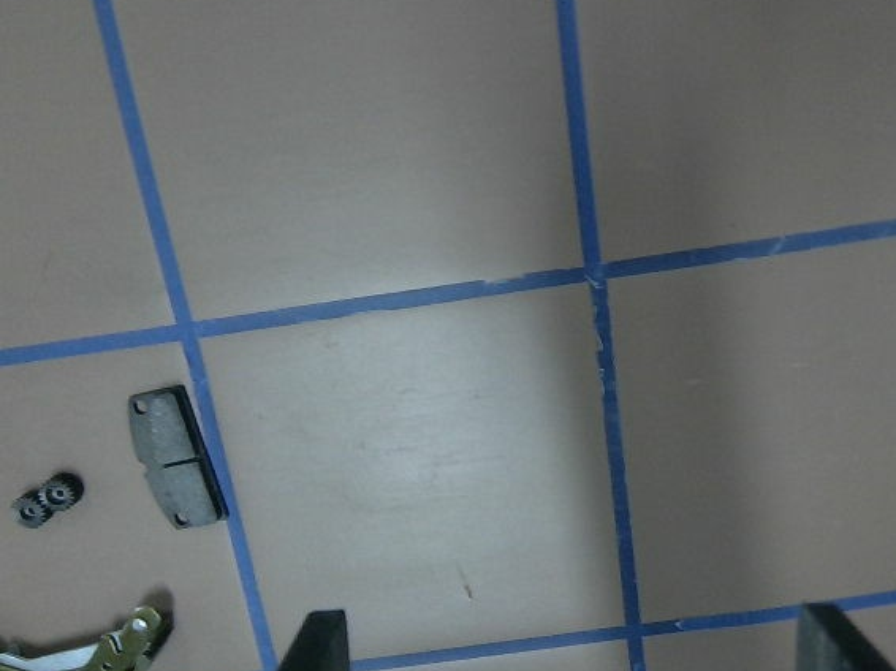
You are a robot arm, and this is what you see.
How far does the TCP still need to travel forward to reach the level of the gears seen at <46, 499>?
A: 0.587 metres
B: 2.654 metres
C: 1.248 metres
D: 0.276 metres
D: 0.276 metres
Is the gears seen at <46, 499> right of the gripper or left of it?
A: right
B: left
B: left
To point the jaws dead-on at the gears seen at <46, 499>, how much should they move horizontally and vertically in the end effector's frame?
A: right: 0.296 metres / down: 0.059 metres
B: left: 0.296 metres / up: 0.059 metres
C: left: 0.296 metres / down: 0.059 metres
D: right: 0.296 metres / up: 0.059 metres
C: left: 0.296 metres / down: 0.059 metres
